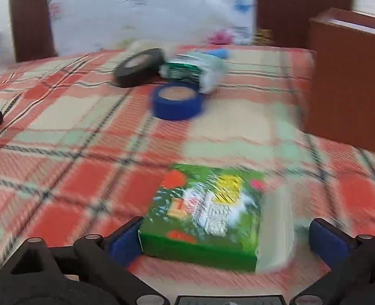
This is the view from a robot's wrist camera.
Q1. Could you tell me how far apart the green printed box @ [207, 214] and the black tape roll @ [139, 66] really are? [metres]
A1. 0.247 m.

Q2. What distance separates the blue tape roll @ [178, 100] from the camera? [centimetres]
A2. 25.0 cm.

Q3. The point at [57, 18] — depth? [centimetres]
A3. 51.2 cm.

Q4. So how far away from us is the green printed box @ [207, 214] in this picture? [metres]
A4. 0.120 m.

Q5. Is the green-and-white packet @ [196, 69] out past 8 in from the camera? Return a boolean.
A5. True

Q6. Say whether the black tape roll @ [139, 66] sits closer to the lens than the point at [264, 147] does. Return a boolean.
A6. False

